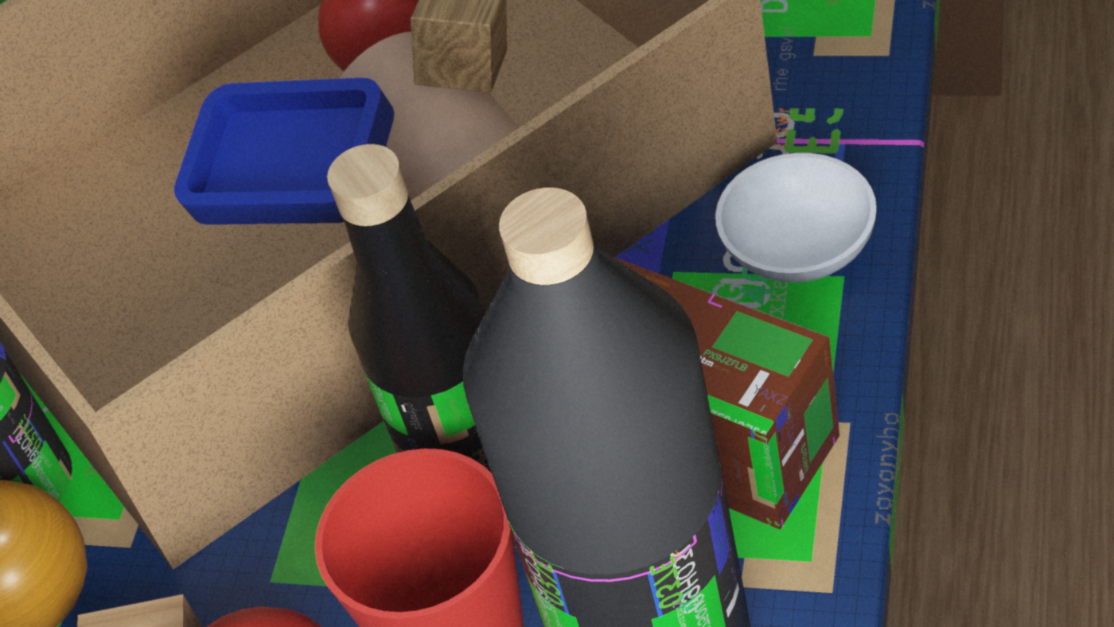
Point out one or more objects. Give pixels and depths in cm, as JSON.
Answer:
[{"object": "block", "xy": [458, 43], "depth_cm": 103.4}, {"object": "bottle", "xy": [601, 433], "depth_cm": 70.8}]

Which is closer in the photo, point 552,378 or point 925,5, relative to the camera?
point 552,378

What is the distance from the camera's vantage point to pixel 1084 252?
79.56 inches

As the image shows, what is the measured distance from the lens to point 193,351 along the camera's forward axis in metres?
0.93

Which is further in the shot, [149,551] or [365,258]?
[149,551]

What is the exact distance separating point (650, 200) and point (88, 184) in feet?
1.13

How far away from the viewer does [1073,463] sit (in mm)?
1867

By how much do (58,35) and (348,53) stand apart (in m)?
0.16

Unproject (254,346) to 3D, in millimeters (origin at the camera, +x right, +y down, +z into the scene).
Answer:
(-142, 16, 943)

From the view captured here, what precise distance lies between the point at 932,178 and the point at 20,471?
4.330 feet

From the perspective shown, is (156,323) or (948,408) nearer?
(156,323)

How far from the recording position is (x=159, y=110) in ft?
3.97

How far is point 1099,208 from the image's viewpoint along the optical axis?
6.735ft

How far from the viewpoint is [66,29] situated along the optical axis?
113.9cm

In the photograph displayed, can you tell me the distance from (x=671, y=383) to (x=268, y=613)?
26.5cm

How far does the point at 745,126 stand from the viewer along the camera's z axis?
3.556 ft

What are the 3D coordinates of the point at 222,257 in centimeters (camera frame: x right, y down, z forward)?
(-18.7, -3.1, 112.3)

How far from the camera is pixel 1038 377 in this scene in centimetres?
193.5
